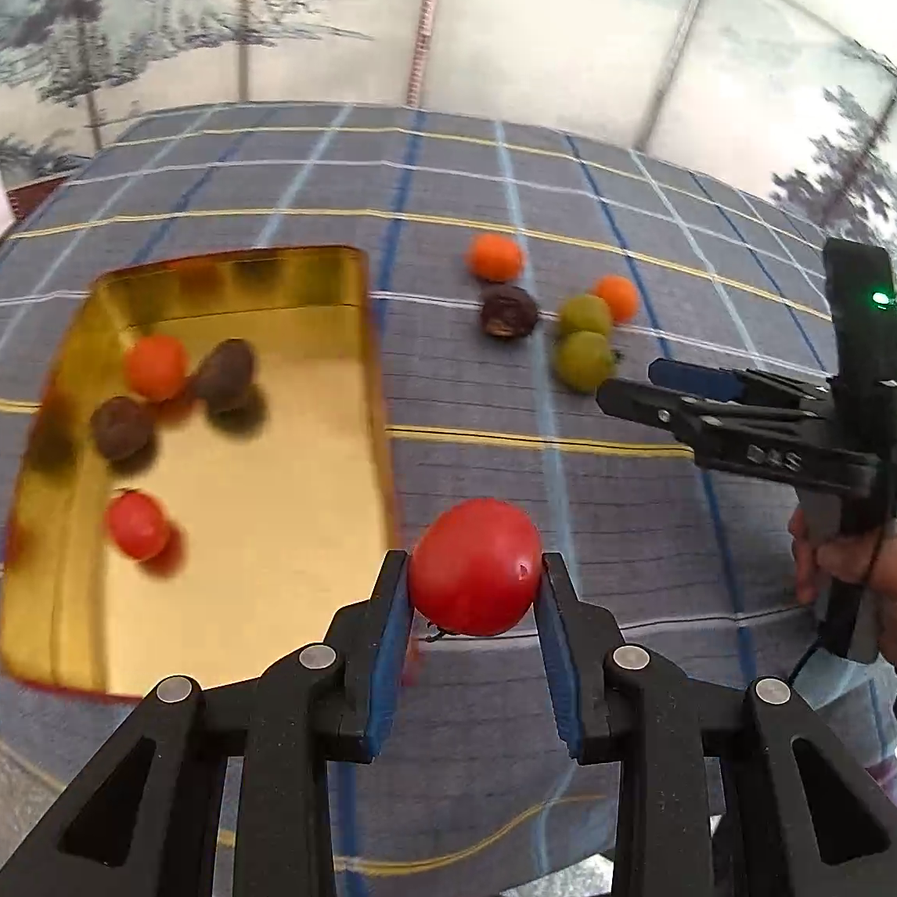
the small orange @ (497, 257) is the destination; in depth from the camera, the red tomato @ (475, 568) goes farther
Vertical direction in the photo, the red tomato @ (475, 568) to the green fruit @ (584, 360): up.
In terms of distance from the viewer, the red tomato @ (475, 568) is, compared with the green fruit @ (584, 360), closer.
